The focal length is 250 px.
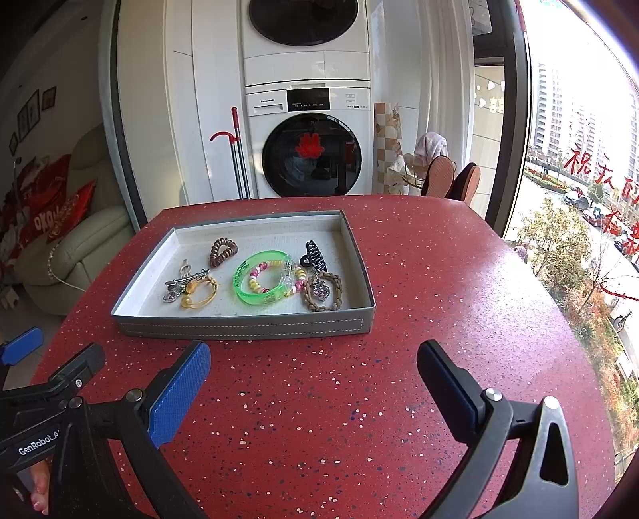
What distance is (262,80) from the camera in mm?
863

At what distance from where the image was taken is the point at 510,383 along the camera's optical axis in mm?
161

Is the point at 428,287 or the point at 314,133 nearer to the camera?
the point at 428,287

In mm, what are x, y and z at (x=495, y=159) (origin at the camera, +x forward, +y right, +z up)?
(1056, 1094, 681)

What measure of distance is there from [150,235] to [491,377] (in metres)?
0.609

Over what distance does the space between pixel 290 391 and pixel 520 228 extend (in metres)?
1.207

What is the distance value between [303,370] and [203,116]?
4.207ft

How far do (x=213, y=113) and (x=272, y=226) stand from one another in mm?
1024

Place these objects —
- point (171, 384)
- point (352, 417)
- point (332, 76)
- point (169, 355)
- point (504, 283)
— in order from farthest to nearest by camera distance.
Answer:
point (332, 76) → point (504, 283) → point (169, 355) → point (352, 417) → point (171, 384)

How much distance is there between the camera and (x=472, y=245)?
0.348 meters

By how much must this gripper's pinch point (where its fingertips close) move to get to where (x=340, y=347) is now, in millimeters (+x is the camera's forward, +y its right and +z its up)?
(91, 25, -33)

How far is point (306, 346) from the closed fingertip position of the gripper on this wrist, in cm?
10.1

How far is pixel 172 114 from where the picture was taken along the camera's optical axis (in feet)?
2.349

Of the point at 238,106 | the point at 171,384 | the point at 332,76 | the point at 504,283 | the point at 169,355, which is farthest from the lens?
the point at 238,106

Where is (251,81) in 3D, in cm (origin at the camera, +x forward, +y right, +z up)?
(86.3, -28.8, 89.1)

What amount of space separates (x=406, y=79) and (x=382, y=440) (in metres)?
1.503

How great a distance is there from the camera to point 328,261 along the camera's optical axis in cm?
32.2

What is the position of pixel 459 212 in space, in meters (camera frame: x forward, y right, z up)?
(0.444, 0.312, 0.127)

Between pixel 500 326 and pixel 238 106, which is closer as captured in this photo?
pixel 500 326

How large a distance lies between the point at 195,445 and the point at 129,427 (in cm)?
14.2

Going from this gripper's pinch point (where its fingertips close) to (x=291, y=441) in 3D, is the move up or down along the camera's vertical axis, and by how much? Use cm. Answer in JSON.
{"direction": "down", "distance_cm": 9.0}

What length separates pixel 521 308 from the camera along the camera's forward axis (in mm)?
230

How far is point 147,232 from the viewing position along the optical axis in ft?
1.500

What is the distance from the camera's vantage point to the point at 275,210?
0.476 metres

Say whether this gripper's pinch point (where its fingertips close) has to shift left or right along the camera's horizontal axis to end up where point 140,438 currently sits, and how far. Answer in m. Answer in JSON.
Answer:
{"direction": "left", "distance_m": 0.047}

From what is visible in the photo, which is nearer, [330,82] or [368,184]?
[330,82]

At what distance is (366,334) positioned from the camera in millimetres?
231
